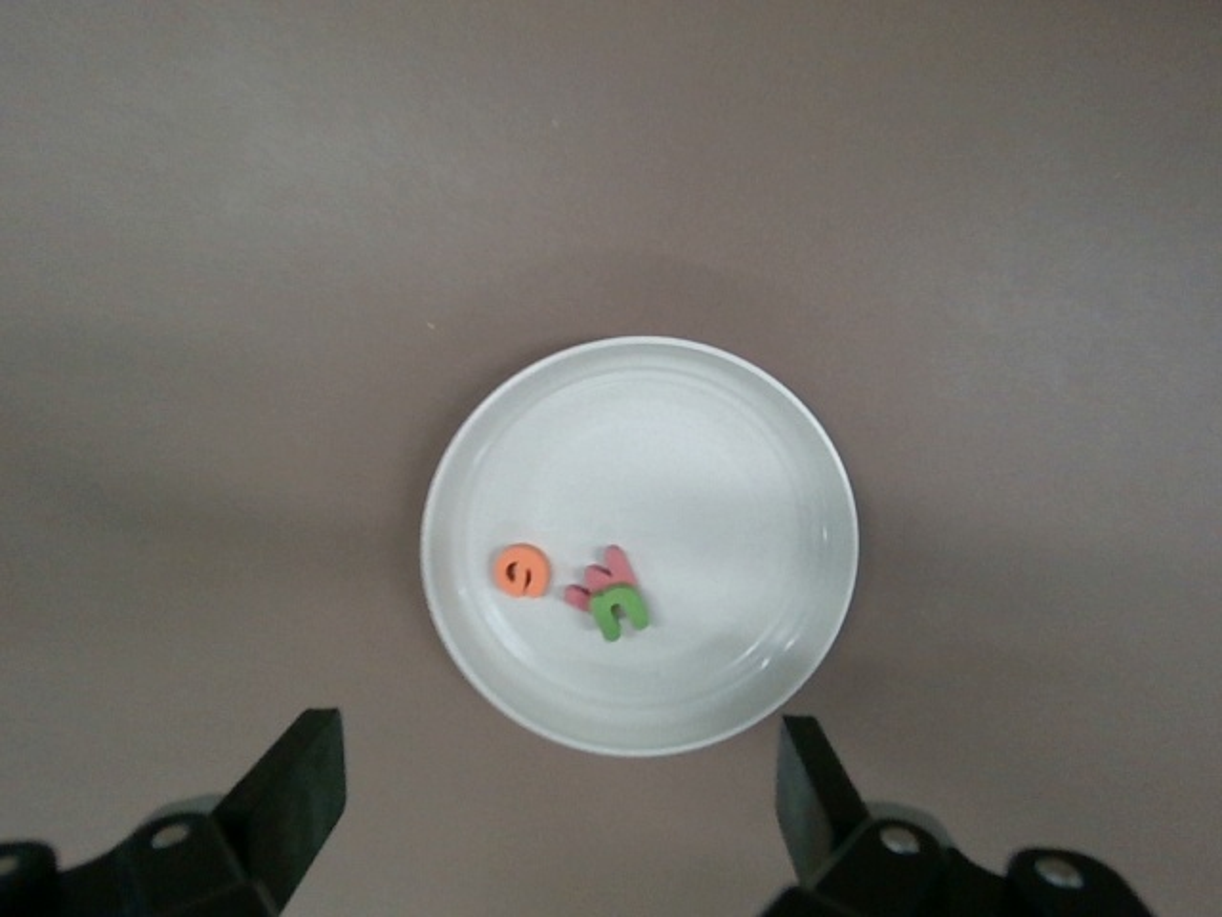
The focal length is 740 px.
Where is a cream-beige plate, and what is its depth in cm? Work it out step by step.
Location: (743, 440)
Edges: (421, 546), (858, 546)
Apparent size = 858 - 421 = 437 px
Physical size: about 19.9 cm
Depth = focal length * physical size / apparent size = 740 * 19.9 / 437 = 33.7 cm
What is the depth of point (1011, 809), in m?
0.388
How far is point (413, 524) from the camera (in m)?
0.359
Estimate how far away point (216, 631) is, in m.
0.369
